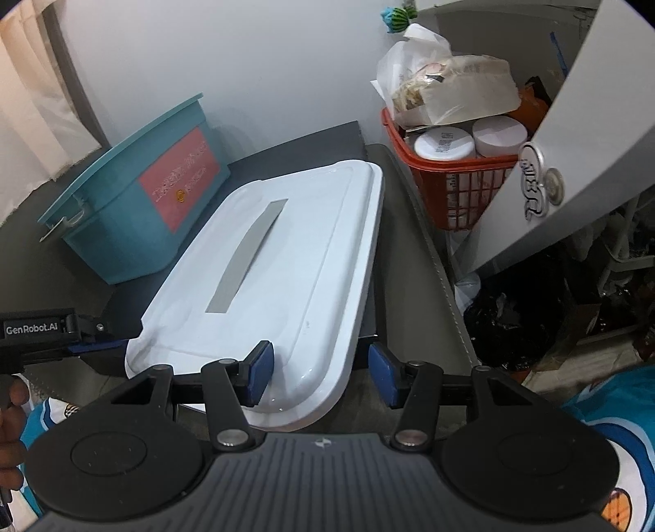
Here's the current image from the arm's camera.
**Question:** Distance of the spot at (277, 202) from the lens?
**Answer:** 27.3 cm

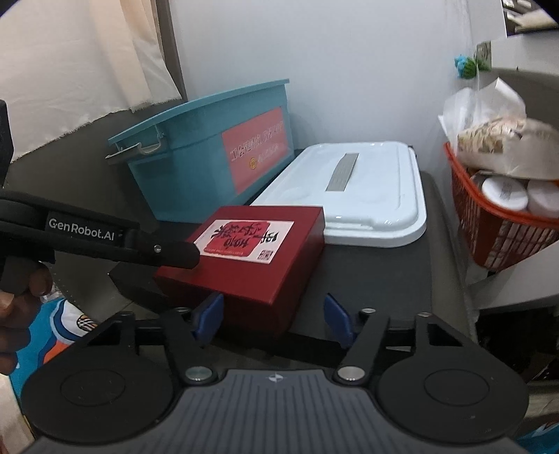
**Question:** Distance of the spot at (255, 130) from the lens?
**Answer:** 33.2 cm

